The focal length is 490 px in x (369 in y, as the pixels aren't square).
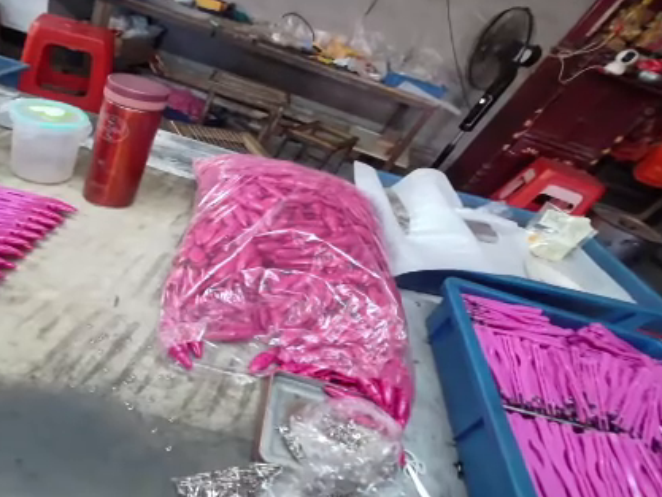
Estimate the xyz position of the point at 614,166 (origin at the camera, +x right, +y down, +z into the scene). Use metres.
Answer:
(1.715, -0.670, 3.213)

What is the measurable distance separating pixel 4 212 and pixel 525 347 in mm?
536

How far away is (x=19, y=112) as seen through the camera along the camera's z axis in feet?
1.553

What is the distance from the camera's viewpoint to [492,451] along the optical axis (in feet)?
1.258

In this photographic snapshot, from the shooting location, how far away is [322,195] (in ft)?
1.831

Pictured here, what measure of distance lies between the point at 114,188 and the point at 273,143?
5.889 ft

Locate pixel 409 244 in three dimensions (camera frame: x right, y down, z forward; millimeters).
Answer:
(93, -7, 618)

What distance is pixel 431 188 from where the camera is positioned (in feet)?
2.539

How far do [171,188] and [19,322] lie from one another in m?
0.339

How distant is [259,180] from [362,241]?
0.482ft

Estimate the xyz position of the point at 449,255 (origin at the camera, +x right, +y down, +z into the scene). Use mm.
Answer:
(139, 11, 611)

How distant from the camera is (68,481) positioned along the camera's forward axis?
28.6cm

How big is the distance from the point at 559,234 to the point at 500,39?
6.021 feet

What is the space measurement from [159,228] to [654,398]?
53.8 centimetres

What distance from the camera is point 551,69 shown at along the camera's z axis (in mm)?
2428

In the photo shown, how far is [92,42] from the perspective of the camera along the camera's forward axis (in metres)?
1.736

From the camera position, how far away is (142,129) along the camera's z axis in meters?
0.494

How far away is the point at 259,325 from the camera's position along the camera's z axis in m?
0.450
